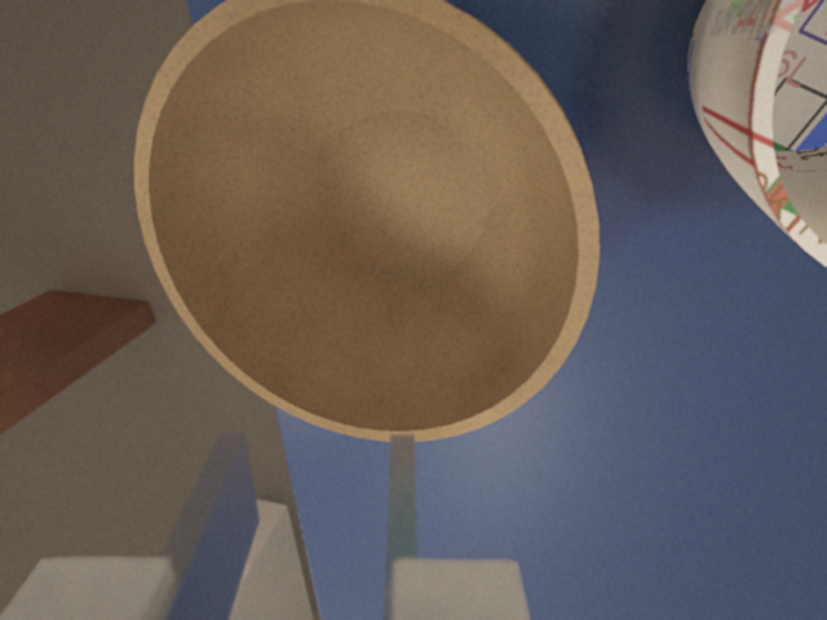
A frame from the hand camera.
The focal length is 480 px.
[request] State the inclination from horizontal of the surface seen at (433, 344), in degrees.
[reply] approx. 57 degrees
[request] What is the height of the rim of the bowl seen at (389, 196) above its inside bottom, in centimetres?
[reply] approx. 6.1 cm
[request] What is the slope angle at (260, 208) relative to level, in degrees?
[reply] approx. 52 degrees
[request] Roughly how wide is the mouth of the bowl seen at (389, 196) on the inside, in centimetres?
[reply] approx. 13.0 cm
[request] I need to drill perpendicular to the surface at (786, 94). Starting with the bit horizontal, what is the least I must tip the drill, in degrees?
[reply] approx. 90 degrees
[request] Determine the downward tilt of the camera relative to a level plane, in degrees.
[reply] approx. 57 degrees
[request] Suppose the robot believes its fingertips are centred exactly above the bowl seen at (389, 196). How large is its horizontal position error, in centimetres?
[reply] approx. 2.5 cm
